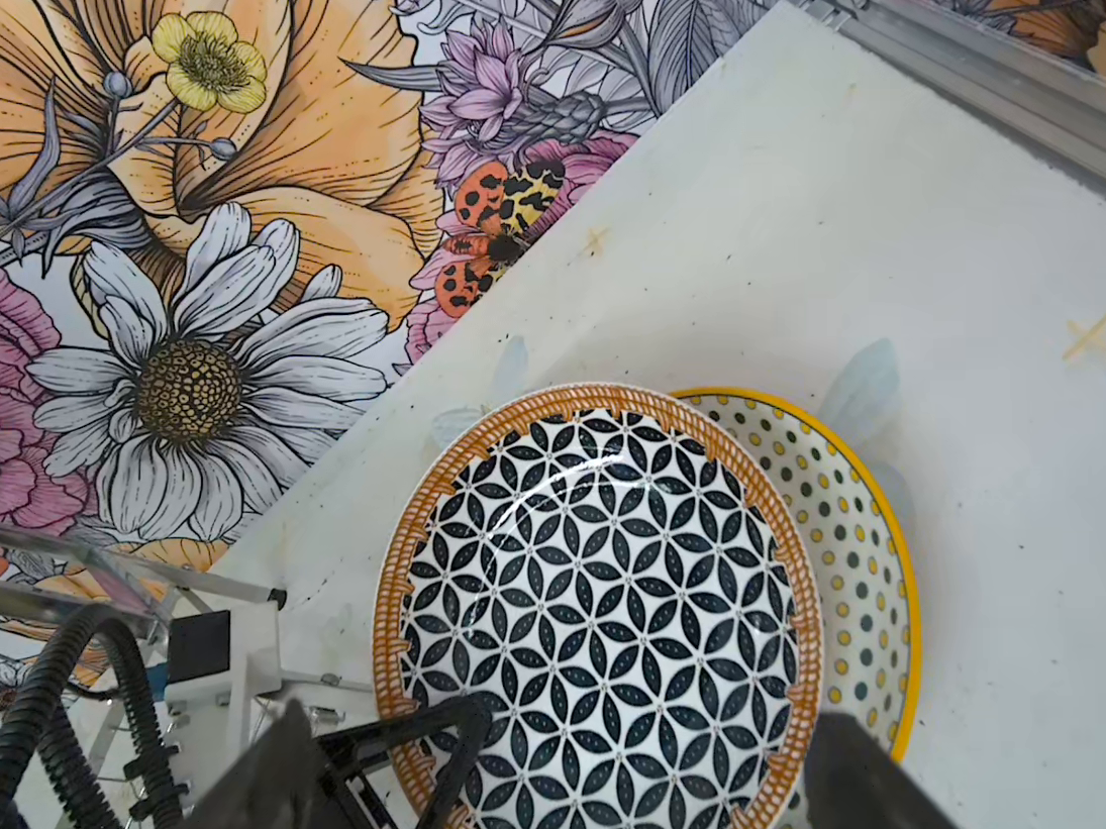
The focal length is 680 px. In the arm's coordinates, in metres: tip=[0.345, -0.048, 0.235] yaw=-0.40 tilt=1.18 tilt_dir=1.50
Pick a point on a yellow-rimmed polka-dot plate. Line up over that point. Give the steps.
Yellow-rimmed polka-dot plate: at (858, 563)
Going straight down, the gripper lands at: (951, 814)
Error right in the picture ≈ -0.006 m
Error up in the picture ≈ 0.082 m
Picture right, in the arm's axes = (cos(yaw), sin(yaw)) = (cos(-0.40), sin(-0.40)) = (0.921, -0.389)
Picture up, in the arm's axes = (-sin(yaw), cos(yaw)) = (0.389, 0.921)
Move = error right × picture right + error up × picture up = -0.006 × (0.921, -0.389) + 0.082 × (0.389, 0.921) = (0.026, 0.078) m
Target = tip + move = (0.345, -0.048) + (0.026, 0.078) = (0.371, 0.030) m
Distance to move = √(0.026² + 0.078²) = 0.082 m
Lined up before the move (within 0.02 m)? 0.082 ≥ 0.02, so no
